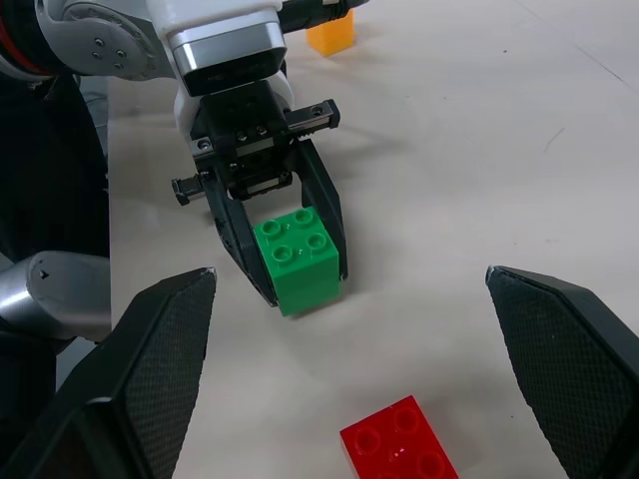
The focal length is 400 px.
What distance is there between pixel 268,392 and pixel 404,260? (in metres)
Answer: 0.094
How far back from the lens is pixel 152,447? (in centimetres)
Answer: 6.3
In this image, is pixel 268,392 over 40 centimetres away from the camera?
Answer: No.
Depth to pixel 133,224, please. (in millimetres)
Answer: 239
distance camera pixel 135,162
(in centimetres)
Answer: 27.3
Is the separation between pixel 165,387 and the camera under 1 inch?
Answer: No.
